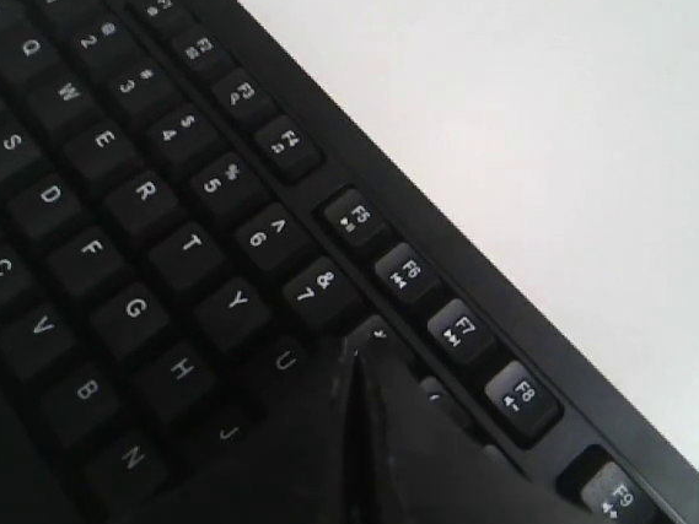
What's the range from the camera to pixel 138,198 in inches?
6.0 inches.
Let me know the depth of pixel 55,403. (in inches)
5.4 inches.
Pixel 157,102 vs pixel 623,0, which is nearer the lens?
Pixel 157,102.
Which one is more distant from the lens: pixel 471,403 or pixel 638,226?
Pixel 638,226.
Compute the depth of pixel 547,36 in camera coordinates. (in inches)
8.0 inches.
